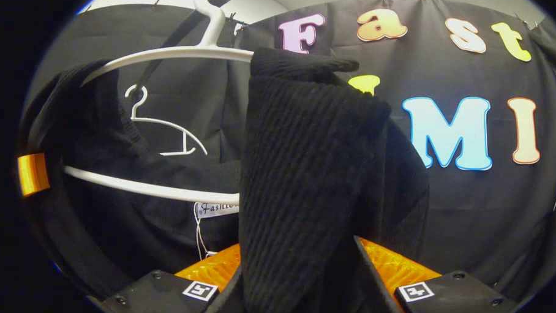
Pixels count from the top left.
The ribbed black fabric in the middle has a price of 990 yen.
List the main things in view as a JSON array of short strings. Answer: ["white hangers", "black fabric", "colorful letters", "orange gripper fingers", "black and white square markers", "tag"]
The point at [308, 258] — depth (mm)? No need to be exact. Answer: Around 67 millimeters.
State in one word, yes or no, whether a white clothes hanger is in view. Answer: Yes
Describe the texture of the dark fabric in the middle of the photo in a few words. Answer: Ribbed, with fine vertical lines
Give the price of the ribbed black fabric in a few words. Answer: 990 yen
